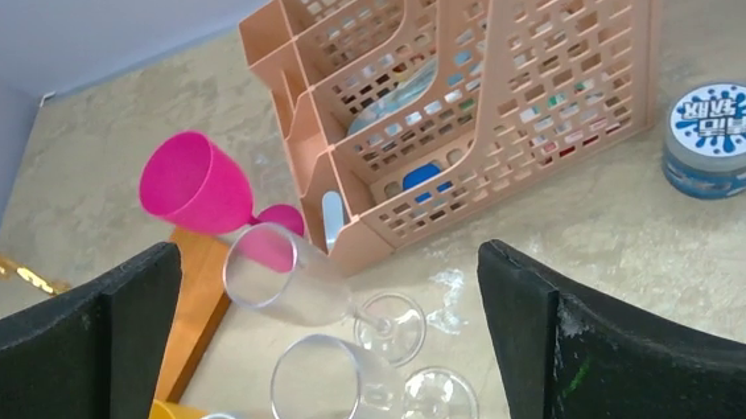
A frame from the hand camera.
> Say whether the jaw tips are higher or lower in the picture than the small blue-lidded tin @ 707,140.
lower
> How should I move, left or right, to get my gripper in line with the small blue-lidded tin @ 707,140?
right
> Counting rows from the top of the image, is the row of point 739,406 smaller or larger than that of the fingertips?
larger
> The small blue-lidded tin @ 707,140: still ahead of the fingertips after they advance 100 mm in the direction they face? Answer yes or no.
yes
